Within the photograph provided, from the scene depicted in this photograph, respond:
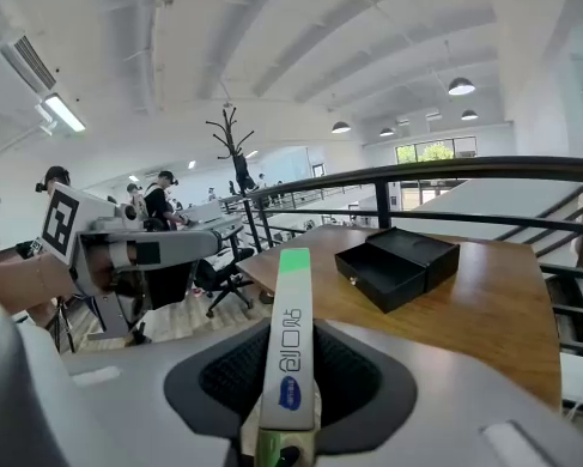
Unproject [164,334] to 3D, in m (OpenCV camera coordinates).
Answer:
(-1.220, 0.966, 1.413)

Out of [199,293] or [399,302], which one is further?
[199,293]

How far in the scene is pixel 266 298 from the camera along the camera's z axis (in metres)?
1.736

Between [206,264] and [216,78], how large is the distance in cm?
388.1

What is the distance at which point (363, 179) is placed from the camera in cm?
87.3

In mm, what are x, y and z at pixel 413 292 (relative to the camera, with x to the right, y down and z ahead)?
(273, 134, 348)

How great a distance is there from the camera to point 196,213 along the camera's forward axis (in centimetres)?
240.5

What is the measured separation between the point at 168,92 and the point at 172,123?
748 millimetres

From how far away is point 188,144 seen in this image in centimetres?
376.4

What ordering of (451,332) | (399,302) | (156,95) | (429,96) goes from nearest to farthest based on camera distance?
1. (451,332)
2. (399,302)
3. (156,95)
4. (429,96)

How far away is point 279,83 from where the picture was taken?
367.4cm

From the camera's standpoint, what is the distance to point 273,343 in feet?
0.289

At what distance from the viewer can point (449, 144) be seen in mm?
3943

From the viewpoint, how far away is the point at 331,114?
4961 millimetres

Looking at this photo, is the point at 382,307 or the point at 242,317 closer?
the point at 382,307

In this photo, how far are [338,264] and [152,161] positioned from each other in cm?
481.7

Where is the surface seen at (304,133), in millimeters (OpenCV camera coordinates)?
(368, -2908, 4869)

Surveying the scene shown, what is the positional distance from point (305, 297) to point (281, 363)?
1.55 inches

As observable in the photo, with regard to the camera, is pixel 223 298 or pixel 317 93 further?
pixel 317 93

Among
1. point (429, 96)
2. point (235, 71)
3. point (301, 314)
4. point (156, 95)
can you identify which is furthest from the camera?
point (429, 96)

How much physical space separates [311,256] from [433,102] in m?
6.109

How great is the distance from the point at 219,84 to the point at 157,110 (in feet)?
4.922

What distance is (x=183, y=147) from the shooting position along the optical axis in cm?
374.4
